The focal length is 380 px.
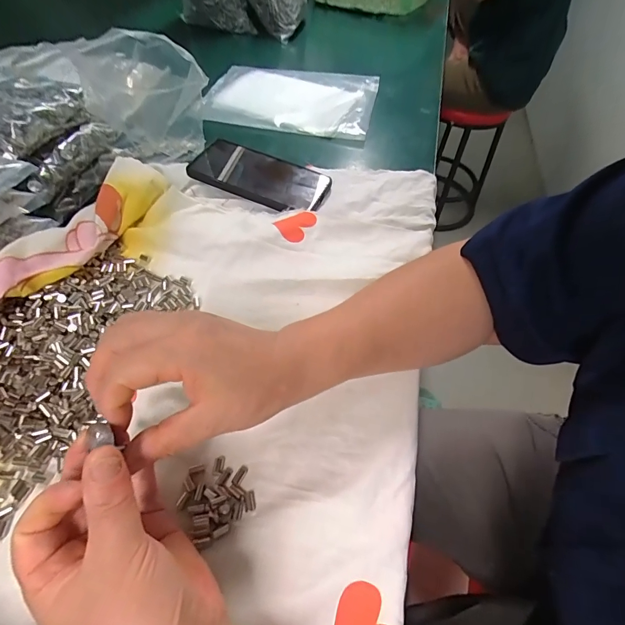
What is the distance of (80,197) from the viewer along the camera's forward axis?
16.51 inches

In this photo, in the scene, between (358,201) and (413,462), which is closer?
(413,462)

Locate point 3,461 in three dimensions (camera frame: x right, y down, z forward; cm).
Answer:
(-21.2, 10.2, 26.1)

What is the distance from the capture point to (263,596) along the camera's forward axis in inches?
8.71

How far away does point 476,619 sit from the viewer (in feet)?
1.278

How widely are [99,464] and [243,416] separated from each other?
0.072 m

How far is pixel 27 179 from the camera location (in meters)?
0.366

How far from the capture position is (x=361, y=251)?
39.7cm

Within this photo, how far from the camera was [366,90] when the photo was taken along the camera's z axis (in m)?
0.618

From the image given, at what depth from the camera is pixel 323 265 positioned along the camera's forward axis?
15.08 inches

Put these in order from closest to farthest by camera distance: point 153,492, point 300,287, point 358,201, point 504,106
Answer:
point 153,492 < point 300,287 < point 358,201 < point 504,106

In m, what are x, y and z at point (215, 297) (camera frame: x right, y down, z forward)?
(-0.091, -0.014, 0.356)

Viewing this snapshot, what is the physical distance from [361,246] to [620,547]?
301mm

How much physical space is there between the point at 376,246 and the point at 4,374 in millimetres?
342

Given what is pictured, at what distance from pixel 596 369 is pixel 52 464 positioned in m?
0.362

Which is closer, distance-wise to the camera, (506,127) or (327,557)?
(327,557)

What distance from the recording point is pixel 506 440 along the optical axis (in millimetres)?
416

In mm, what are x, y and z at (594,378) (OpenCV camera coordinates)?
(175, 41, 237)

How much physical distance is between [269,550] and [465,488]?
26.9cm

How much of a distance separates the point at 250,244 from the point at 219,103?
12.82 inches

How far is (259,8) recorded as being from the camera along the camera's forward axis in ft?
2.375

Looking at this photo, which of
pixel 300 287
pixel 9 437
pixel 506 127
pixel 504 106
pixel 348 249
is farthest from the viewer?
pixel 504 106
